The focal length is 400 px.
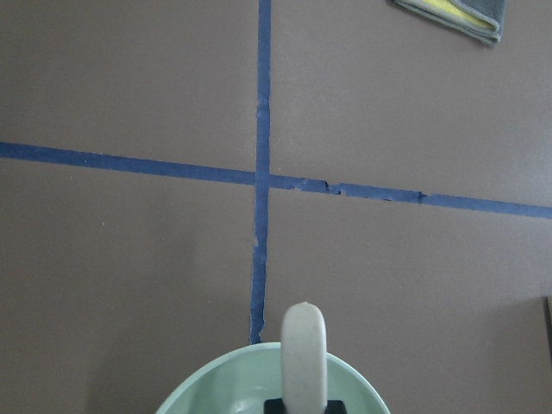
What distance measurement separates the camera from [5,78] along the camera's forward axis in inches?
9.94

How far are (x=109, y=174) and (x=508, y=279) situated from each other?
0.304 meters

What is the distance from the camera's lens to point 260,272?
26.4 cm

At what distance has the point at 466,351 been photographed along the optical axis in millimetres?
290

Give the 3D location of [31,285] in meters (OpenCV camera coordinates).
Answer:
(-0.139, 0.043, 0.227)

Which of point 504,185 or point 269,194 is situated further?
point 504,185

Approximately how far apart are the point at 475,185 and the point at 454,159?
0.091 ft

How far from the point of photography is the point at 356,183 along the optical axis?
30.0 cm

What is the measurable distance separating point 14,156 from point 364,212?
232 mm

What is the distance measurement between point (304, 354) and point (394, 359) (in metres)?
0.159

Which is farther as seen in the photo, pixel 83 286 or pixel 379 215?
pixel 379 215

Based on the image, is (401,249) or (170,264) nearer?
(170,264)

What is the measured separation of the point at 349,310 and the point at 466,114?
0.668 ft

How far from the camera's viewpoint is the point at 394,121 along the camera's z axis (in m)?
0.325

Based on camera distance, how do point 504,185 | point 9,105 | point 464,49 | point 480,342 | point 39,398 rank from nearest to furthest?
1. point 39,398
2. point 9,105
3. point 480,342
4. point 504,185
5. point 464,49

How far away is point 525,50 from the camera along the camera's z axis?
1.282 ft

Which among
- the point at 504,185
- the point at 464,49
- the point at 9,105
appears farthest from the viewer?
the point at 464,49

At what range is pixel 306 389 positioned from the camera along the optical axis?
0.461 feet

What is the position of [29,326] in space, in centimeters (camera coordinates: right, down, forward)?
(-13.7, 6.5, 22.1)

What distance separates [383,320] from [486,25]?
0.957 feet

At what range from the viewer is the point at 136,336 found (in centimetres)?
23.5

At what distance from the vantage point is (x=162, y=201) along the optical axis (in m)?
0.258

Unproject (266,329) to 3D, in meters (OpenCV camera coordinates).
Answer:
(-0.006, 0.076, 0.256)
